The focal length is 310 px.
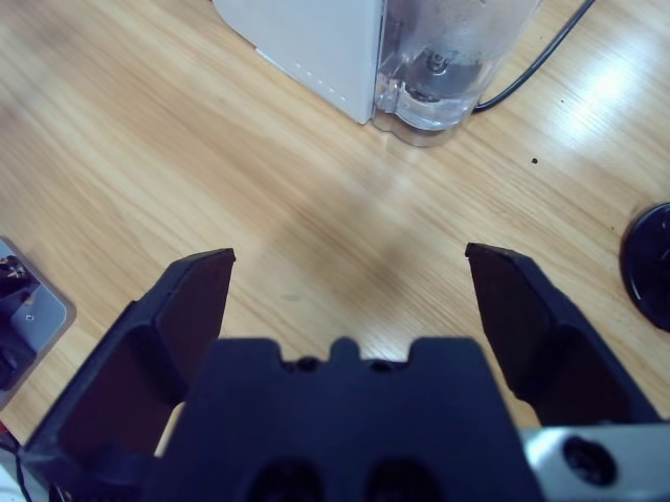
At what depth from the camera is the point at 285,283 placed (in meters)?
0.251

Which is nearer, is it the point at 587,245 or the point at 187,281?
the point at 187,281

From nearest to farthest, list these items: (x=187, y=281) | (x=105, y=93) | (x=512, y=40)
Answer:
(x=187, y=281) < (x=512, y=40) < (x=105, y=93)

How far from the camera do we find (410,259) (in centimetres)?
25.2

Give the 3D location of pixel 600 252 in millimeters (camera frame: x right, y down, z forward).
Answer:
(209, -11, 251)

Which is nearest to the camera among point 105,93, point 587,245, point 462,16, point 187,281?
point 187,281

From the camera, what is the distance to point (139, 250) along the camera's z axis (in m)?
0.256

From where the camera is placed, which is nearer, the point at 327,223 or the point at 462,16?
the point at 462,16

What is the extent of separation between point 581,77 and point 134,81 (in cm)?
40.6

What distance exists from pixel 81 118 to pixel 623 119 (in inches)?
19.10

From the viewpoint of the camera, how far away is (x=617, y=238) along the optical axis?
252 millimetres

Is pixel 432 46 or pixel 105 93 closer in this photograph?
pixel 432 46

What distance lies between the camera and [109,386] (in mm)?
64

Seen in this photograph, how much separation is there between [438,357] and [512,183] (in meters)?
0.257

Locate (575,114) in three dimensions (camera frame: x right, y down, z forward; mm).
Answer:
(203, -133, 269)

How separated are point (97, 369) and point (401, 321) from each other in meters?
0.208

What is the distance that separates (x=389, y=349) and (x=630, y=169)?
0.257 metres

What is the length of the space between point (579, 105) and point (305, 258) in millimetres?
276

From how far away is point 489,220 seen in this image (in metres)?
0.256

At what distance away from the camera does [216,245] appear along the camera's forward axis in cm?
25.6

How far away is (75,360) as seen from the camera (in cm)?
24.5

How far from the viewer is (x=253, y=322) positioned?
0.247 m

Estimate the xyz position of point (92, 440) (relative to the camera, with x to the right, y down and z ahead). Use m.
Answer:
(-0.047, 0.033, 0.057)
